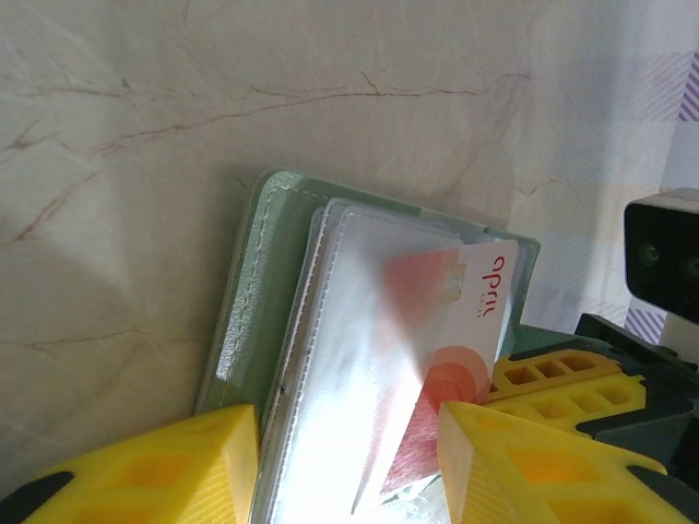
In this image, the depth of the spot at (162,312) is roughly 8 centimeters.
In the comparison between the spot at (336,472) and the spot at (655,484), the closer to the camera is the spot at (655,484).
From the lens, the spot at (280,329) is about 9 centimeters away.
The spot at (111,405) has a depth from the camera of 7 centimeters.
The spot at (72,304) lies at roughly 7 centimeters from the camera.
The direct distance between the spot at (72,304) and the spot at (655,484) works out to 9 centimeters.
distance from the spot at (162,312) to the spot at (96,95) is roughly 4 centimeters
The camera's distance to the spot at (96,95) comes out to 6 centimeters.
